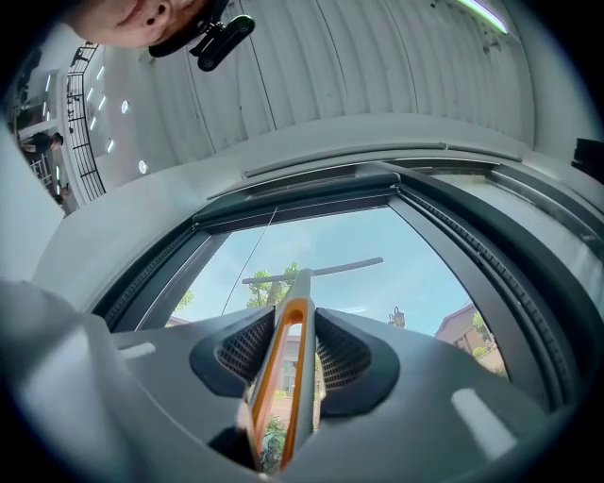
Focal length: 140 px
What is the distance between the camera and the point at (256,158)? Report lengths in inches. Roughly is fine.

42

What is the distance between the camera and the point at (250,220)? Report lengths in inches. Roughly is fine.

20

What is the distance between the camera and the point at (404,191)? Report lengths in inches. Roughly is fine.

14

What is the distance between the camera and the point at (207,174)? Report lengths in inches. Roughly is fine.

27

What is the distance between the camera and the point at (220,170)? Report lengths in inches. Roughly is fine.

31

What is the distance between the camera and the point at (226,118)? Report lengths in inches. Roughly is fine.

42

